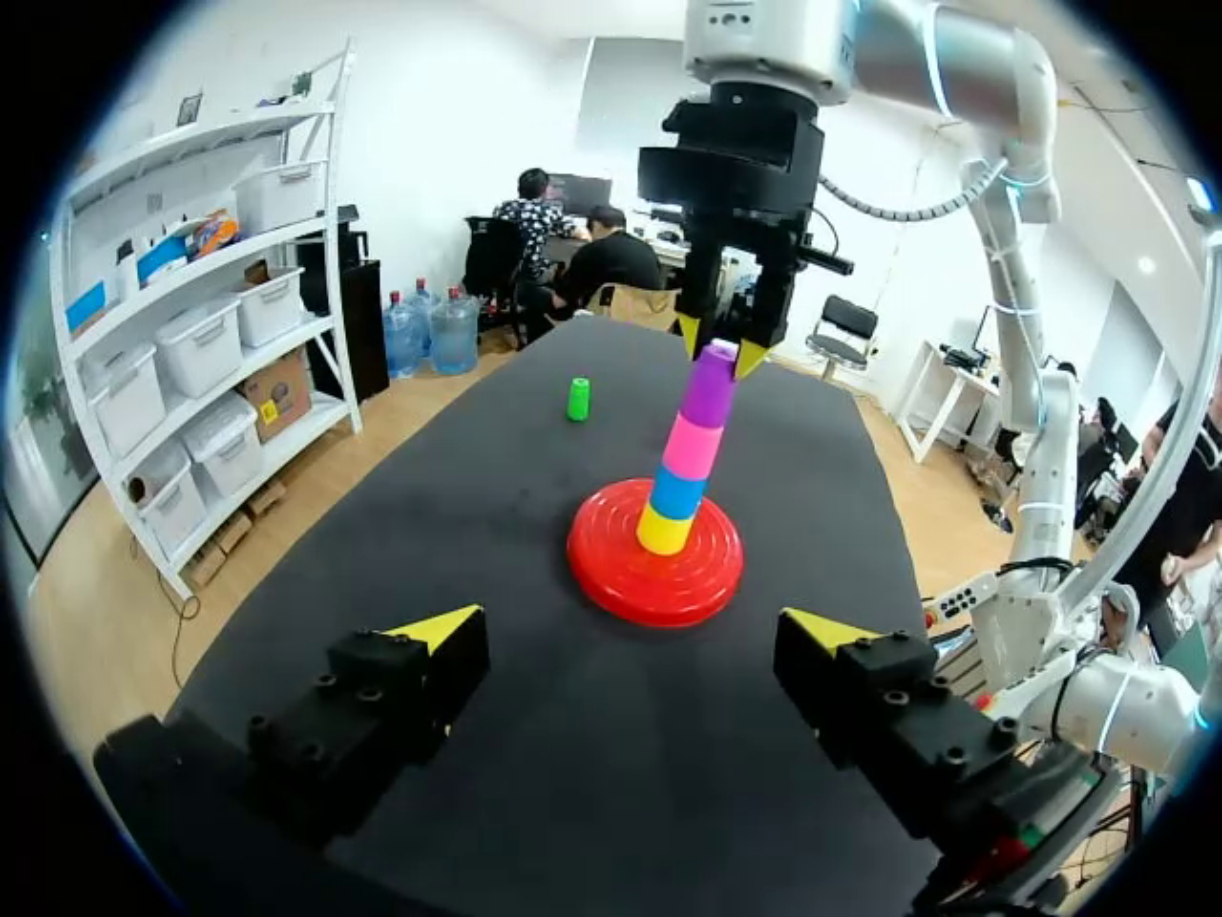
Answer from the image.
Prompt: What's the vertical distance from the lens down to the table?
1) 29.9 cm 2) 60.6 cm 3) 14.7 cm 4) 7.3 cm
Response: 1) 29.9 cm

